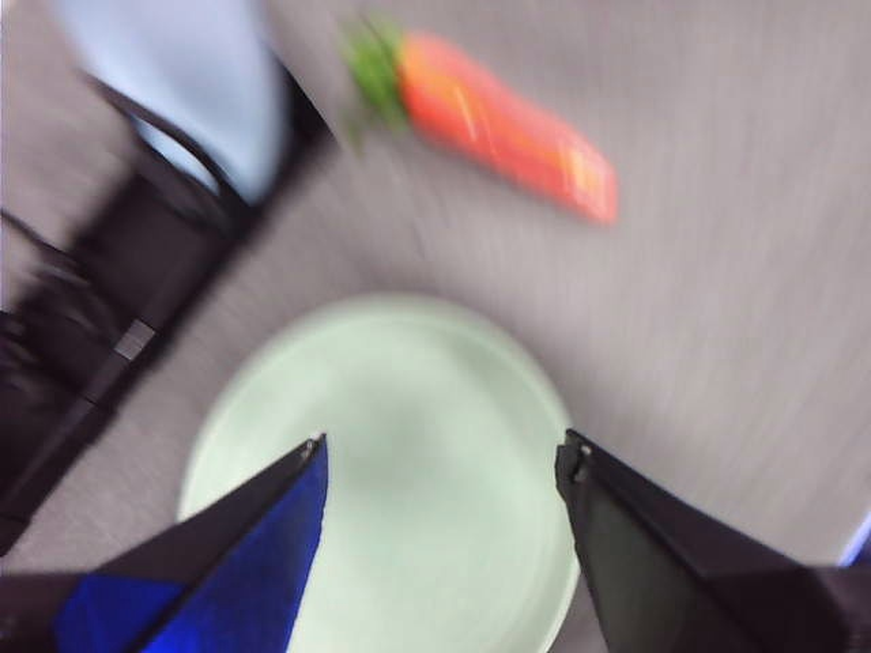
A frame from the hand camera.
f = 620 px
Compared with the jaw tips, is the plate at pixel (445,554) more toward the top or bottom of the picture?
Bottom.

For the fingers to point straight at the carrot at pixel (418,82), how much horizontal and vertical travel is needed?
1.5 cm to the left, then 7.9 cm up.

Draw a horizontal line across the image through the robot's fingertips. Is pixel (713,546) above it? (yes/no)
No.

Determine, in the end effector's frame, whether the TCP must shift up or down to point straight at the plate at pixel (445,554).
Down.

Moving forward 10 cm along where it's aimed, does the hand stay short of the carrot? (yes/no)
Yes.

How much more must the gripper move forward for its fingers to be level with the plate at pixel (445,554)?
11.9 cm.

